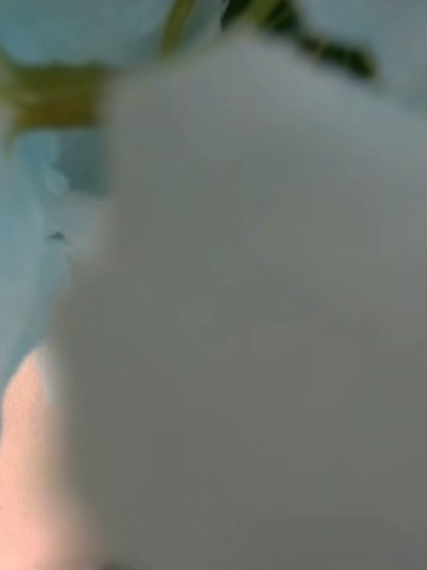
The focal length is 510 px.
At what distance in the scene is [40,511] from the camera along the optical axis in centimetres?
9.2

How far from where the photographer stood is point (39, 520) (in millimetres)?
92

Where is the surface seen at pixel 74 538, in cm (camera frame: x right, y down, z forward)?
(-2.7, 4.9, 9.3)

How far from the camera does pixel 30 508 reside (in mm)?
92

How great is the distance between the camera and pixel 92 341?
85mm

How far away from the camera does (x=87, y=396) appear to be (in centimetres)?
8.6

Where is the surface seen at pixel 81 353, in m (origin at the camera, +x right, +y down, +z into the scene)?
(-0.023, 0.012, 0.085)

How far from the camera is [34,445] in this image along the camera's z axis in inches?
3.44

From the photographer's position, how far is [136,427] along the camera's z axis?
0.287 feet

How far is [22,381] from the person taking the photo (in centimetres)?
8.4

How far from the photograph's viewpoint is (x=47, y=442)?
8.7cm
